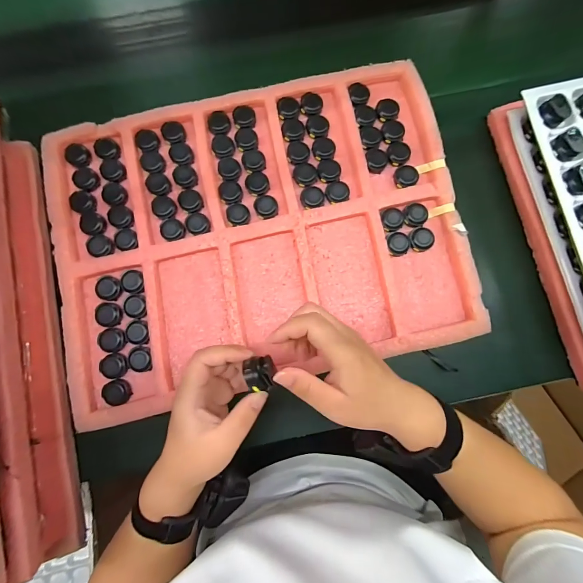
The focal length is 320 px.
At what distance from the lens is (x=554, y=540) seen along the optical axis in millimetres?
261

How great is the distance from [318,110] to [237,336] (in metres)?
0.316

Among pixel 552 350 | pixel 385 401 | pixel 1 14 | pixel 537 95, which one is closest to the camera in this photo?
pixel 385 401

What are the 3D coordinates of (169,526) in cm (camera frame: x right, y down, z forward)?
(-11.3, 21.6, 29.6)

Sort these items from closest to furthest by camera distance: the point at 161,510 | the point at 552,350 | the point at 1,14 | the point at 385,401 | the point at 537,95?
the point at 385,401
the point at 161,510
the point at 537,95
the point at 552,350
the point at 1,14

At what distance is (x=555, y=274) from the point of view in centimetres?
38.5

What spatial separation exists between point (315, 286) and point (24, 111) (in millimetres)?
688

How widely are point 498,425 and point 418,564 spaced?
320 mm

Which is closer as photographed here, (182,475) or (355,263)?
(182,475)

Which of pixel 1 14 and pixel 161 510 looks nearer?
pixel 161 510

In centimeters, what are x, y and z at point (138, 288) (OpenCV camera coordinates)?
(-18.9, -0.4, 39.7)

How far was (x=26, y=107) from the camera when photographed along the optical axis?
62.6cm

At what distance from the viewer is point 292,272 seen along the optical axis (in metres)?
0.408

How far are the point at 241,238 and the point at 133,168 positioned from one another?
16.8 cm

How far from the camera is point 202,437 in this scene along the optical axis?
0.868 feet

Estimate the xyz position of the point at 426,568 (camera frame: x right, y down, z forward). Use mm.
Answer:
(100, 205, 238)

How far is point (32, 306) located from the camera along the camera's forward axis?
371mm

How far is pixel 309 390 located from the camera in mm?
251

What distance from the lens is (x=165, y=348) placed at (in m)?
0.387

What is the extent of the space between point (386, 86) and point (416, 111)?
0.057 m

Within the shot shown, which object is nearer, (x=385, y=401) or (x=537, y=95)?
(x=385, y=401)

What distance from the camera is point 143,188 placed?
1.349 ft

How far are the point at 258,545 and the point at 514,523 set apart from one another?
23.9 cm
